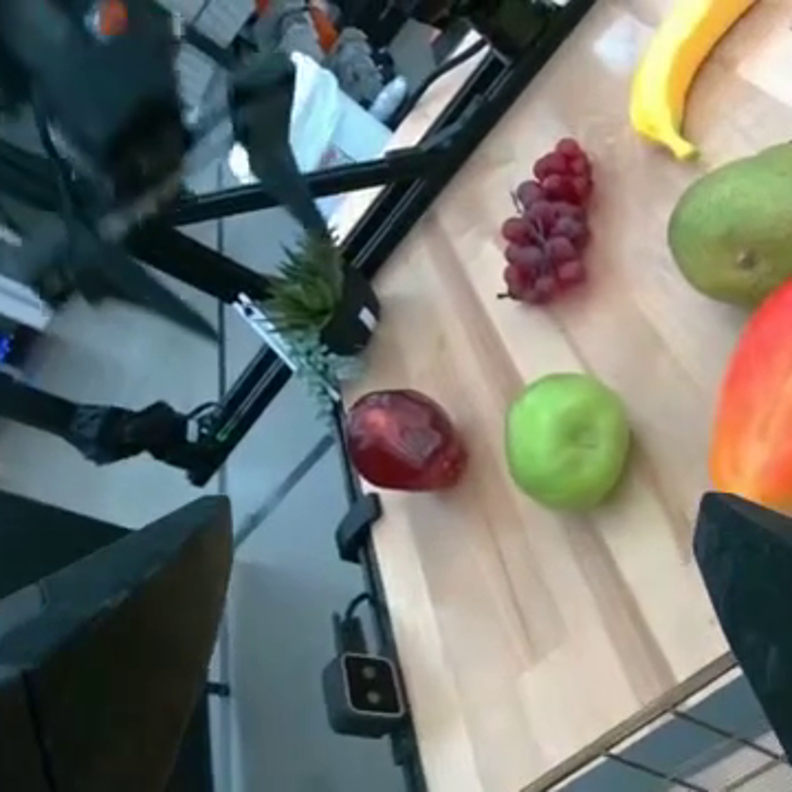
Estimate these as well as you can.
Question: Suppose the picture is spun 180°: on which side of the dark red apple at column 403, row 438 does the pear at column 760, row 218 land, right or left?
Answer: Left.

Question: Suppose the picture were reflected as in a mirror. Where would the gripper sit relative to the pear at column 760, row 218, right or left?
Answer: Right.

